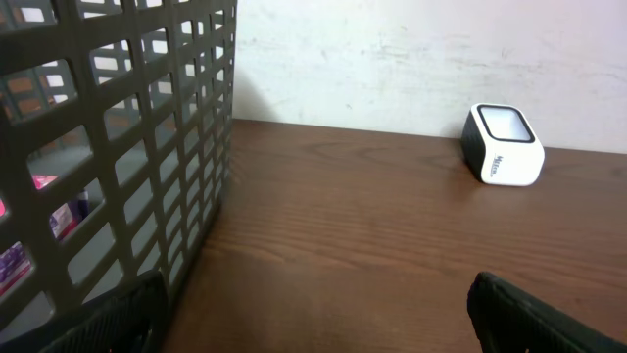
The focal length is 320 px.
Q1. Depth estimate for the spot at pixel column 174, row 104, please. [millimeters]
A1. 192 millimeters

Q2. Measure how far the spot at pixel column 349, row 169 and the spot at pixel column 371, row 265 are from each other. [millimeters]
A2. 193 millimeters

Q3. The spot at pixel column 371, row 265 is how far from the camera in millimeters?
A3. 328 millimeters

